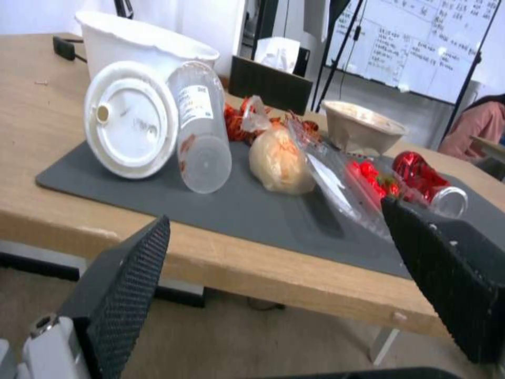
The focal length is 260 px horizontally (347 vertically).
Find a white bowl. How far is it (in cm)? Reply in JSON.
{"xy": [114, 38], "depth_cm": 32.4}
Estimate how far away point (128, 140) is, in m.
0.24
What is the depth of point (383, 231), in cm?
25.9
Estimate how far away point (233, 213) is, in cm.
26.4
